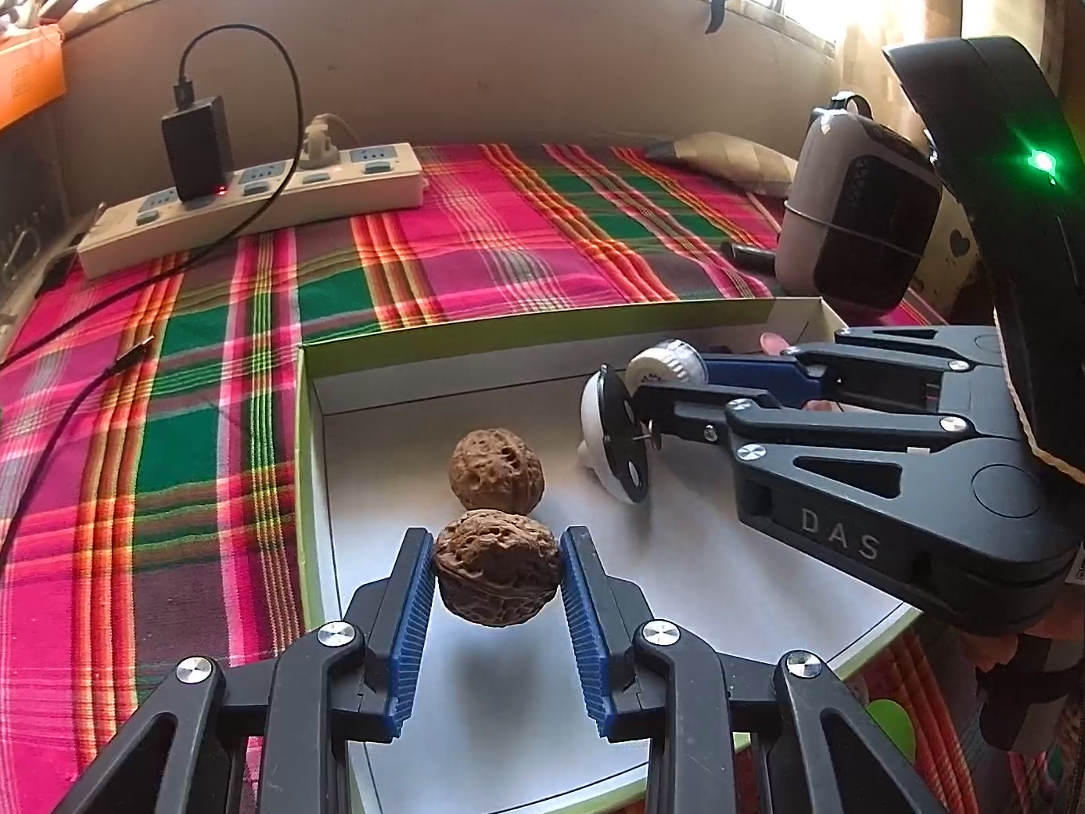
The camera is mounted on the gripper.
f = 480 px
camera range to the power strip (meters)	0.273
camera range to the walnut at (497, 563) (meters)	0.102
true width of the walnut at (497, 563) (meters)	0.028
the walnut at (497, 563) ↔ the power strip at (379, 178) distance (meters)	0.261
